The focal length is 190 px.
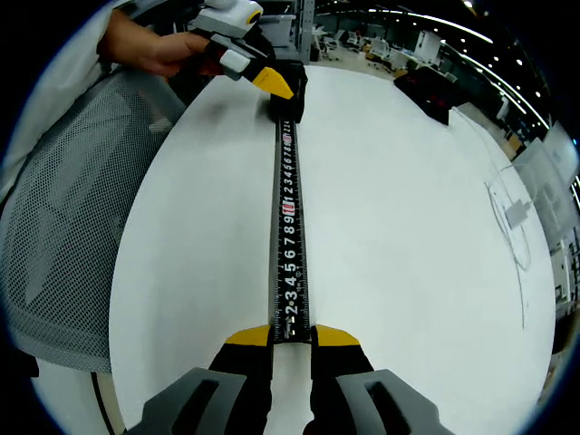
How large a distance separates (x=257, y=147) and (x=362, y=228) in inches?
5.85

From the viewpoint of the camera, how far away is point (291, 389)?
105 mm

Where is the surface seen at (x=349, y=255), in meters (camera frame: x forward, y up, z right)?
(0.155, -0.020, 0.048)

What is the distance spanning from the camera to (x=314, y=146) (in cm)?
21.3

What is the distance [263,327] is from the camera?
9.7cm

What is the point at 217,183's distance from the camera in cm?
18.2

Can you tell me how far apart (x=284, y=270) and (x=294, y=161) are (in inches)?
4.52

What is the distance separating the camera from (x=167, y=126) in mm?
257

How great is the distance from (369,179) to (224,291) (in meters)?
0.181

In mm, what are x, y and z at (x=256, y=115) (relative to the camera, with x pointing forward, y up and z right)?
(244, 171, -54)

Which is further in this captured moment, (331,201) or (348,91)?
(348,91)

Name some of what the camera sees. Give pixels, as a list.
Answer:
- grey mesh chair seat (63, 227)

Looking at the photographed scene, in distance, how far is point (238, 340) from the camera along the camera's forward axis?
83 millimetres

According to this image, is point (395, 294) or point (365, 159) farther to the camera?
point (365, 159)

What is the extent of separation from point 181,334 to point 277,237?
112mm

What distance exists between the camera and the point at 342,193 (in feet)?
0.599

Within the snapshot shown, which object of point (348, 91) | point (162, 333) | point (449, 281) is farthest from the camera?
point (348, 91)

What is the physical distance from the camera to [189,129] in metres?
0.231
